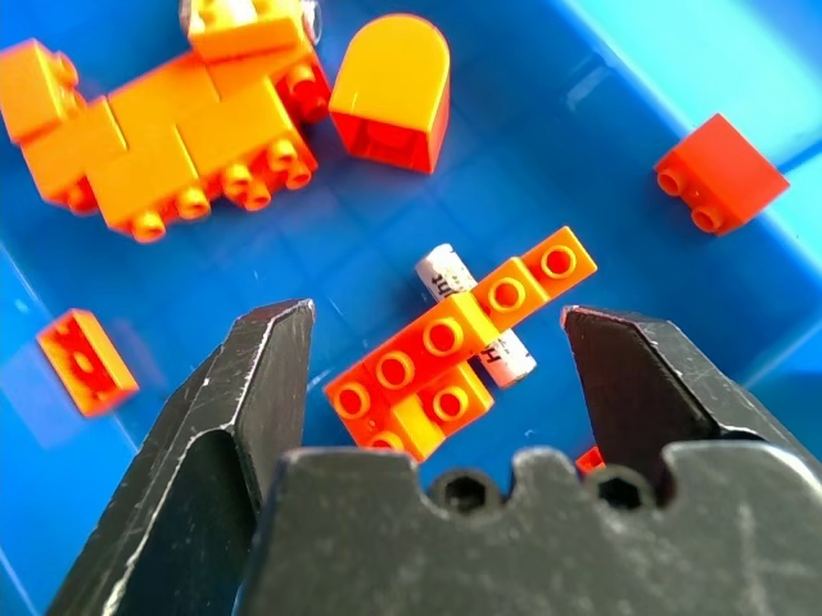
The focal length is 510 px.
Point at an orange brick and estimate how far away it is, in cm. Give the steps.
Location: (84, 358)
Edges: (58, 318), (114, 406)
Size in the image = √((114 − 58)² + (406 − 318)²) = 104 px
True size ≈ 3.1 cm
Depth = focal length × true size / size in the image = 510 × 3.1 / 104 = 15.2 cm
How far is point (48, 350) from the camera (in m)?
0.149
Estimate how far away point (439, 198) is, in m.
0.163
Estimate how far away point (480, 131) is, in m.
0.163
